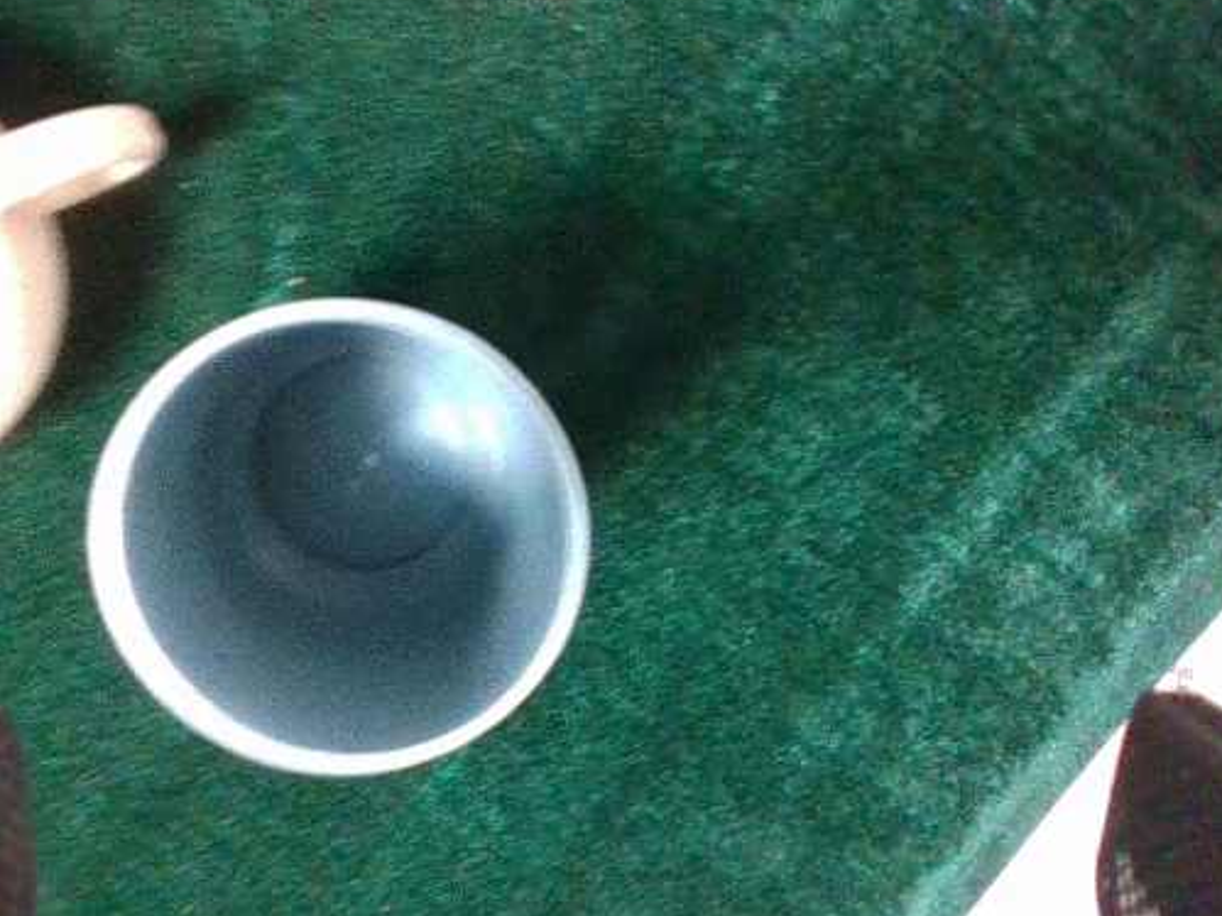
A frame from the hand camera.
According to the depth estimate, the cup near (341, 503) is 12.6 in from the camera.
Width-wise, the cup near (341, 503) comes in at 2.9 in.
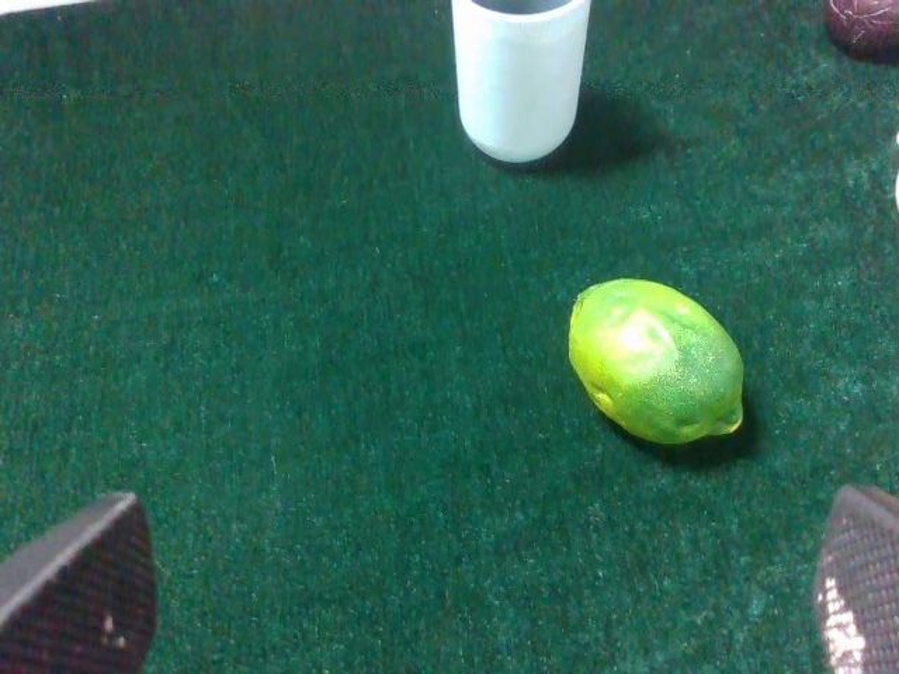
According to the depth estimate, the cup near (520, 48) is 16.5 in from the camera.
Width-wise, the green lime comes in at 2.8 in.
